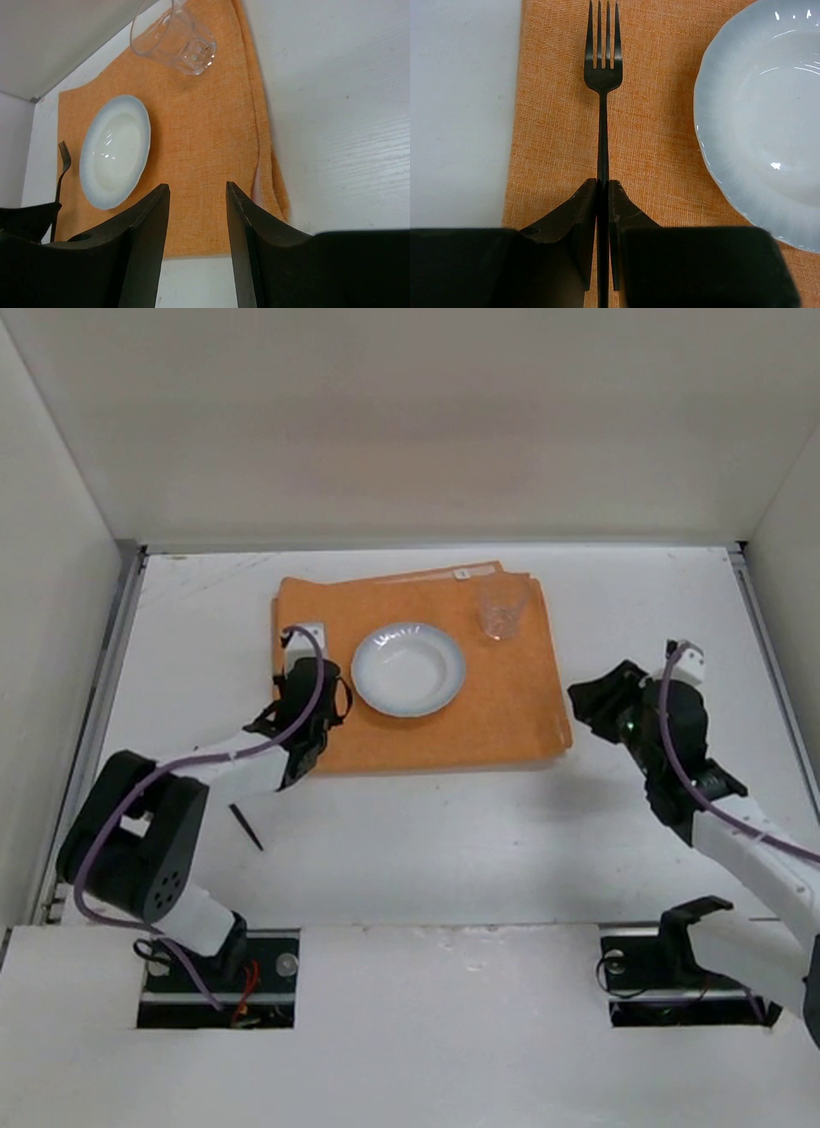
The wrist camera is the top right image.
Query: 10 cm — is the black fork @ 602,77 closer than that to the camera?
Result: no
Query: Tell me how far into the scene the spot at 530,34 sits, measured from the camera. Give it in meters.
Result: 0.189 m
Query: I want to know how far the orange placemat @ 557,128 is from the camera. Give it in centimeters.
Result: 18.8 cm
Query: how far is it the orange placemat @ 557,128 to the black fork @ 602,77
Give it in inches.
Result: 2.0 in
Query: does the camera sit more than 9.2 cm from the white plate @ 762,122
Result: yes
